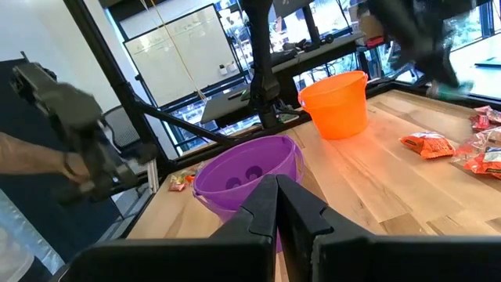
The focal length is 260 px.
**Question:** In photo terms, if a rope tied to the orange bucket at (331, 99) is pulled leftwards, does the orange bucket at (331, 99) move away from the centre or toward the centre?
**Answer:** Toward the centre.

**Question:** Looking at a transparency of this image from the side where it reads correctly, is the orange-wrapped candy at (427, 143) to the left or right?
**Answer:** Right.

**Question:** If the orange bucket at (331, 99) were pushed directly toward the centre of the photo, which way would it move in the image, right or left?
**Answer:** Left.

